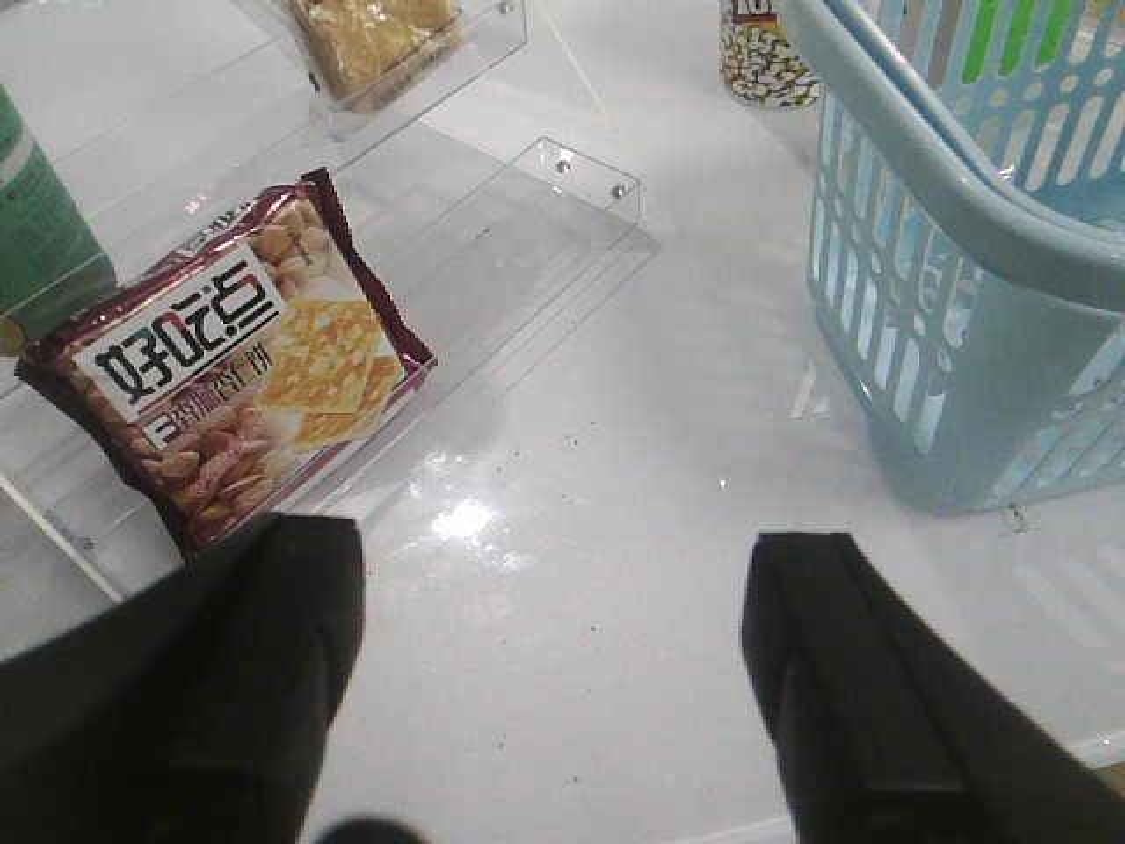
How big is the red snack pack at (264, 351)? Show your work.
True span ≈ 13.7 cm
Endpoints: (110, 454), (374, 278)
Span in pixels = sqrt((374 - 110)^2 + (454 - 278)^2) = 317 px
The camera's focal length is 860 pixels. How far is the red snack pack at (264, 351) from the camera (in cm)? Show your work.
Distance = focal length * true span / span in pixels = 860 * 13.7 / 317 = 37.2 cm
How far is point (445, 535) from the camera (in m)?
0.405
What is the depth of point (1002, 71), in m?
0.427
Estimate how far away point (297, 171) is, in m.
0.397
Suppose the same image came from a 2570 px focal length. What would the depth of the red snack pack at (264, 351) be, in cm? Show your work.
Distance = focal length * true span / span in pixels = 2570 * 13.7 / 317 = 111.1 cm
